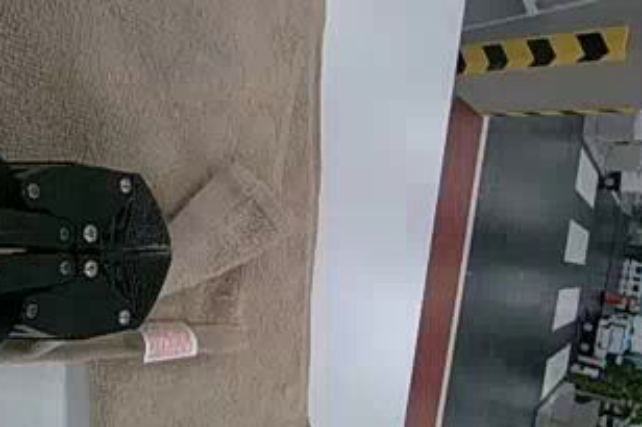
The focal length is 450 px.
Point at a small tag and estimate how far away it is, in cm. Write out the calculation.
Pixel: (169, 338)
Endpoints: (169, 323), (169, 359)
Size in pixels = 359 - 323 = 36 px
True size ≈ 1.8 cm
Depth = focal length * true size / size in pixels = 450 * 1.8 / 36 = 22.5 cm
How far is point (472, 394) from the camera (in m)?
3.57
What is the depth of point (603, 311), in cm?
1042.1
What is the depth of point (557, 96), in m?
2.27
